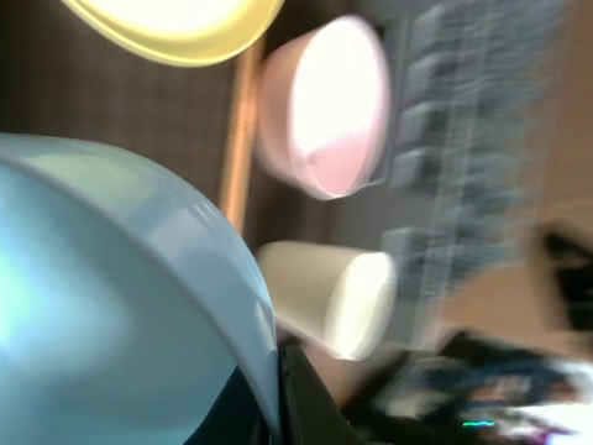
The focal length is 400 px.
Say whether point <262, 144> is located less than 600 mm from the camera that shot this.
Yes
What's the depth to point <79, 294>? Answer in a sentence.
Seen from the camera, point <79, 294> lies at a depth of 119 mm.
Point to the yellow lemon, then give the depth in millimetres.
I don't see a yellow lemon.
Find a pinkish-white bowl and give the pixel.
<323, 105>
